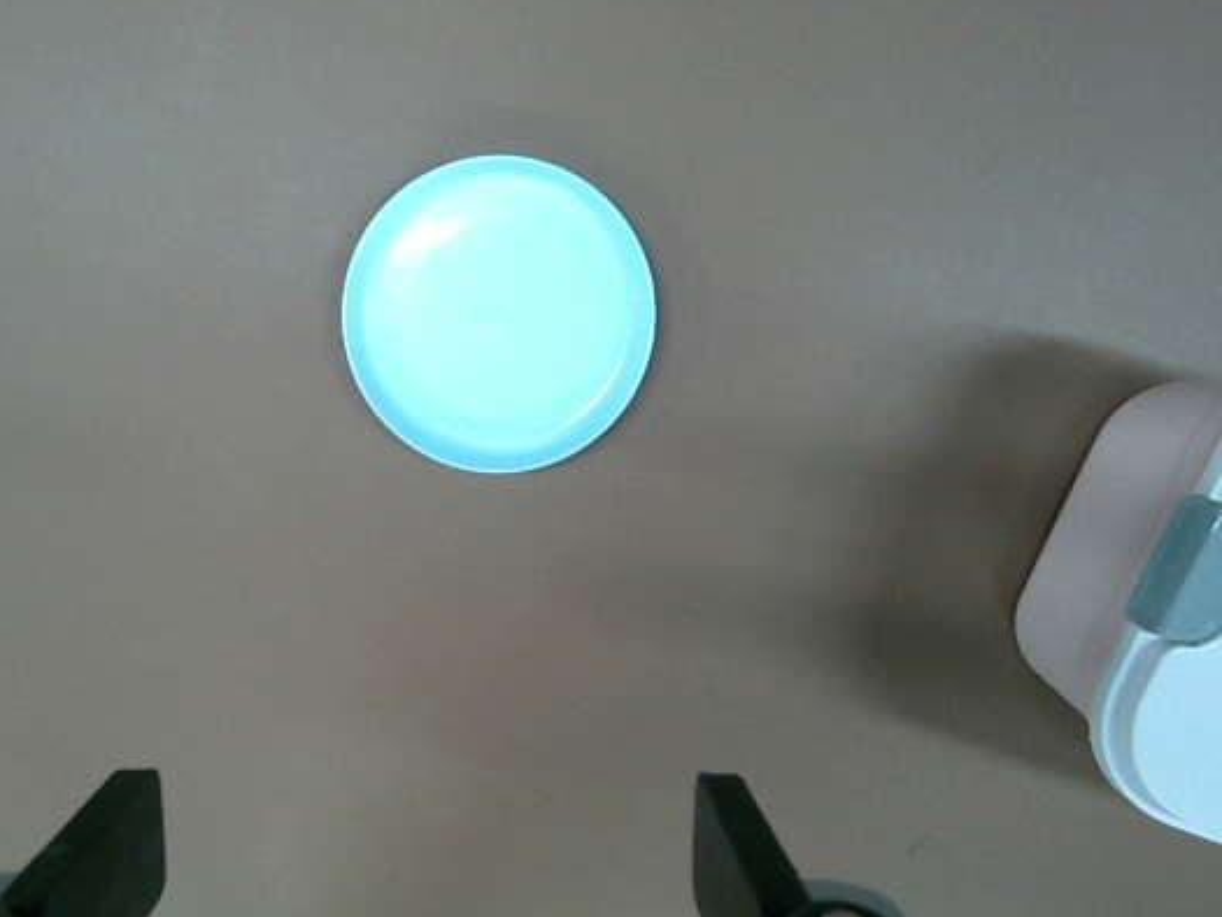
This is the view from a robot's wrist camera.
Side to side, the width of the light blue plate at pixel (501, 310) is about 18.6 centimetres.
